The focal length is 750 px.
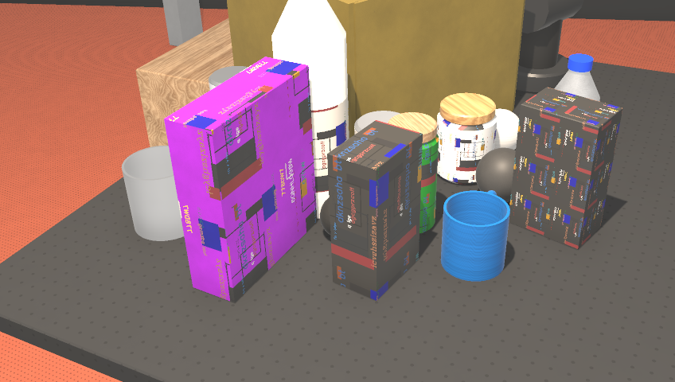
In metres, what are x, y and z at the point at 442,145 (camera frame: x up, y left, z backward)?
(0.062, -0.142, -1.011)

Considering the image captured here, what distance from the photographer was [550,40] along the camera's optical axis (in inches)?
48.83

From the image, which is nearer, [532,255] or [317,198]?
[532,255]

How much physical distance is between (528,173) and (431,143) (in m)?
0.128

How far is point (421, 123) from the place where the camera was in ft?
2.861

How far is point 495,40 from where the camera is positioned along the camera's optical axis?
3.648 ft

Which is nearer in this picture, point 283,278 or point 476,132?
point 283,278

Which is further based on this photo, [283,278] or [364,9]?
[364,9]

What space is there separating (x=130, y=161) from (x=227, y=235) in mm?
230

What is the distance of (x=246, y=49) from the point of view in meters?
1.176

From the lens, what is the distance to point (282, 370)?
2.437 feet

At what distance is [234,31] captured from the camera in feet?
3.894

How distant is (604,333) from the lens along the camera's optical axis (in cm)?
77.3

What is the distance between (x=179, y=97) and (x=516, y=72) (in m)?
1.652

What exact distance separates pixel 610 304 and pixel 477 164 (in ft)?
0.899

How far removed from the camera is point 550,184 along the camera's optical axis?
2.886ft

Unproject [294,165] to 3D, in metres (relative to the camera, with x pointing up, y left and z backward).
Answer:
(0.029, 0.051, -0.873)
